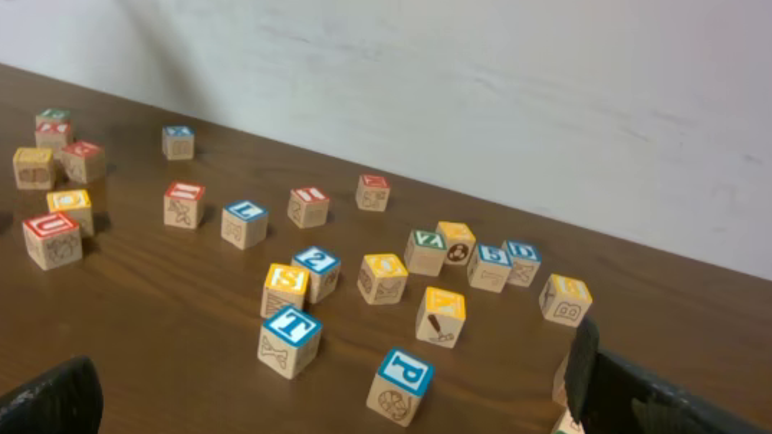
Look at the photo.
After rotating the image a quarter turn to the right, would the cube at pixel (x=314, y=259) sit below or above the pale block at pixel (x=567, y=299)?
(1) below
(2) above
(2)
If you numbered the cube at pixel (x=314, y=259) and the pale block at pixel (x=567, y=299) from right to left, which would get number 1: the cube at pixel (x=314, y=259) or the pale block at pixel (x=567, y=299)?
(1) the pale block
(2) the cube
(1)
